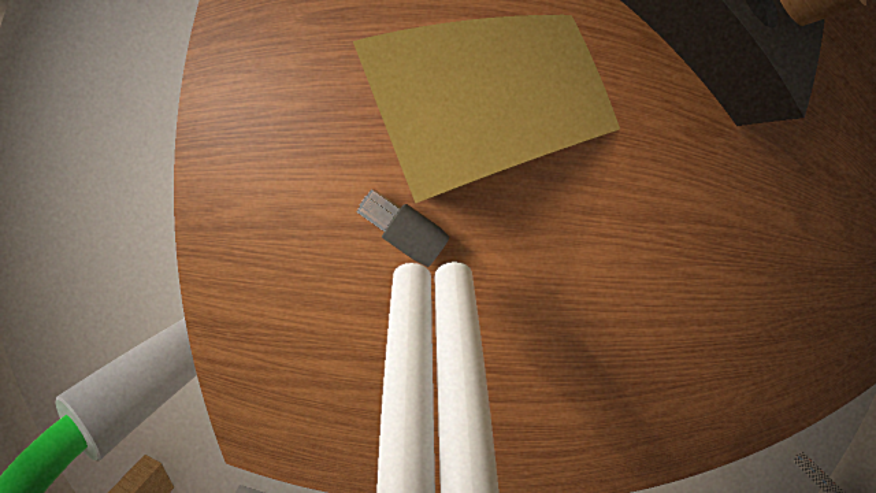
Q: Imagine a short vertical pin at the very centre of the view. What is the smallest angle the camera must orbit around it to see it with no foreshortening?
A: 79 deg
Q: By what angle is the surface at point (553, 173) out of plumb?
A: 90 deg
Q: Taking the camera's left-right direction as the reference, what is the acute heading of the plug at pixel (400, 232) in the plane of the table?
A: 35 deg
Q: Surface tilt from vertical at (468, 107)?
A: 68 deg
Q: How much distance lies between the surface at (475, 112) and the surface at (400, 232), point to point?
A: 2.2 in
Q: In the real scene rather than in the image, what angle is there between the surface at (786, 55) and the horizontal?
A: 0 deg
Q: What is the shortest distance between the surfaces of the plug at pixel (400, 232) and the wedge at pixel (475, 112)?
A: 0.2 in
